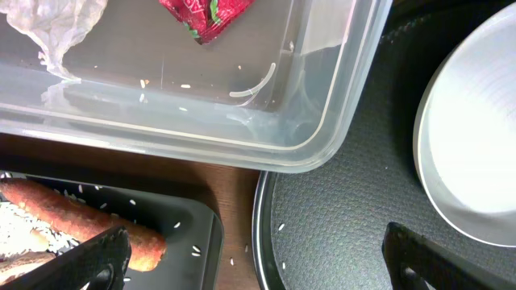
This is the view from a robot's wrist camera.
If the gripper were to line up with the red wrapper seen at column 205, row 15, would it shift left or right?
Horizontally, the red wrapper seen at column 205, row 15 is offset from the gripper to the left.
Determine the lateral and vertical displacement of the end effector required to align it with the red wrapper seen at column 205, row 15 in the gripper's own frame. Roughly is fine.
To line the gripper up with the red wrapper seen at column 205, row 15 in its own frame, it should move 1 in left and 3 in up.
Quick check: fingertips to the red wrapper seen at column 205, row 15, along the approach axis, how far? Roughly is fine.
The approach-axis offset between the TCP and the red wrapper seen at column 205, row 15 is 4 in.
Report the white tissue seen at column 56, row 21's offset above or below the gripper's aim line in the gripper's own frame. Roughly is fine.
The up/down offset of the white tissue seen at column 56, row 21 from the tool axis, in the gripper's own frame, is 3 in up.
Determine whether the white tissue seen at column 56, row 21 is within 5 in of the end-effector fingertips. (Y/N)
N.
